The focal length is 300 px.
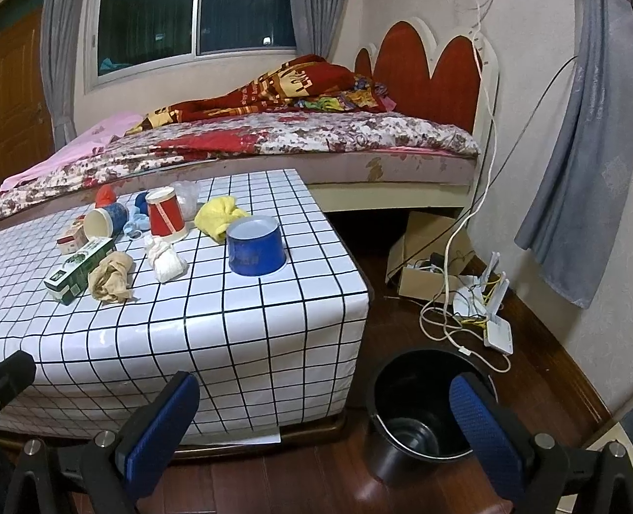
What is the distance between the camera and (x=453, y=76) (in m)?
1.001

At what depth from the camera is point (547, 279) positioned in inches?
24.01

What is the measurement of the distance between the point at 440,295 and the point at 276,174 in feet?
2.156

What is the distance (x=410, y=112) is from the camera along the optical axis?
1.358 metres

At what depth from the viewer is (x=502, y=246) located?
3.225ft

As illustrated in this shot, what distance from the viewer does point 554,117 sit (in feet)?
2.131

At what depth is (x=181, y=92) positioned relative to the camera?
5.930 ft

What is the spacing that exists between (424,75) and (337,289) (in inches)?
52.03

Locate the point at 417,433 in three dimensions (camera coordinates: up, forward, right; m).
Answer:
(-0.406, 0.587, 0.237)

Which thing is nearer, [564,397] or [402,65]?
[564,397]

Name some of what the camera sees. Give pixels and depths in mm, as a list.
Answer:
- low table [222,342]: 316 mm
- black bin [418,421]: 605 mm
- blue cup [256,248]: 361 mm
- bed [272,144]: 805 mm

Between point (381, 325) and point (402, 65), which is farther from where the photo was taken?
point (402, 65)

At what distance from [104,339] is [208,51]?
225.5 centimetres

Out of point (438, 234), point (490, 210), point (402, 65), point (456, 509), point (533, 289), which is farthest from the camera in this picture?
point (402, 65)

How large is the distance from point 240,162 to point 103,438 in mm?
812

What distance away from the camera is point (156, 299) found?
34.1 cm

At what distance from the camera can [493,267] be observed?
1.012 metres

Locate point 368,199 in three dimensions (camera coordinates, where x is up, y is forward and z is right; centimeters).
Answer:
(19.2, 97.8, 16.9)
